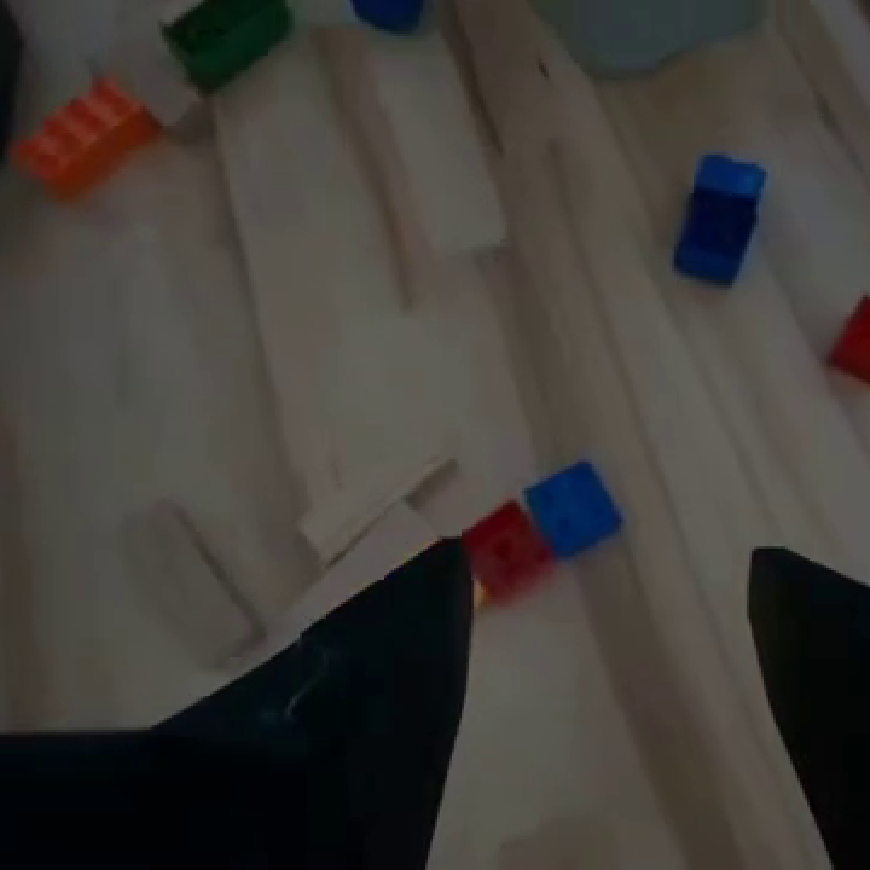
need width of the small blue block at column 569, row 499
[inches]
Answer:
roughly 1.2 in
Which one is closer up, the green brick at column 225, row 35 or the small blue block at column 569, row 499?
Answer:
the small blue block
